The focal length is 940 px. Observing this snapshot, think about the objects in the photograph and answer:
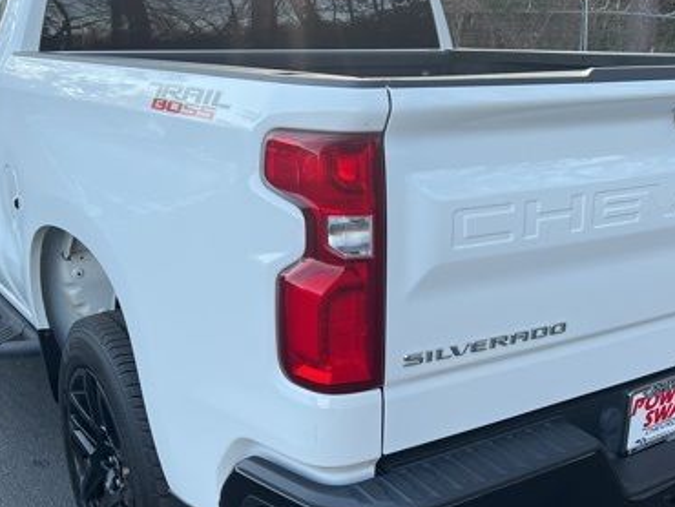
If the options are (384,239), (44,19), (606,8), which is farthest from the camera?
(606,8)

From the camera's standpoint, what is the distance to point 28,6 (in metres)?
3.53

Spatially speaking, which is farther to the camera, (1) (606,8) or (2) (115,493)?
(1) (606,8)

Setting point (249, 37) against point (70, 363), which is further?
point (249, 37)

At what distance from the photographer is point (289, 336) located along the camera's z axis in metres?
1.91

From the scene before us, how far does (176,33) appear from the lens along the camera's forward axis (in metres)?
3.90

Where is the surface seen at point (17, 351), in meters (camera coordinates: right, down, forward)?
(-1.19, 0.36, 3.56)

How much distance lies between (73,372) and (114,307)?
385 millimetres

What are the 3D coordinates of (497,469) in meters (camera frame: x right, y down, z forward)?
(0.34, 0.47, 2.00)

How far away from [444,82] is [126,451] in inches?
53.7

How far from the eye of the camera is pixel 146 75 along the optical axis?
2415 mm

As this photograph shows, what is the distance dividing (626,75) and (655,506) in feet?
3.55

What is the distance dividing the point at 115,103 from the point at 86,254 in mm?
921

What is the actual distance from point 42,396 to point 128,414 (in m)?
2.15

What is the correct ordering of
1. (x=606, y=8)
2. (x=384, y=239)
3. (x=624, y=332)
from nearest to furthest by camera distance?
1. (x=384, y=239)
2. (x=624, y=332)
3. (x=606, y=8)

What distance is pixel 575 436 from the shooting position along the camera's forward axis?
2144 millimetres

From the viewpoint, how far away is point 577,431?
7.12 feet

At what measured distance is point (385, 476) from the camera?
1.96 metres

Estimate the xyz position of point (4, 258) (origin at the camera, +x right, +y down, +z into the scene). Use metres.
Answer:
(-1.29, 0.02, 3.71)

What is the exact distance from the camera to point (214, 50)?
395 centimetres

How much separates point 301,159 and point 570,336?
31.9 inches

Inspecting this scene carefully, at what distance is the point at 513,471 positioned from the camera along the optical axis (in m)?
1.99

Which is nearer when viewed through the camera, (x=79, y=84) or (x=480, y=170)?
(x=480, y=170)
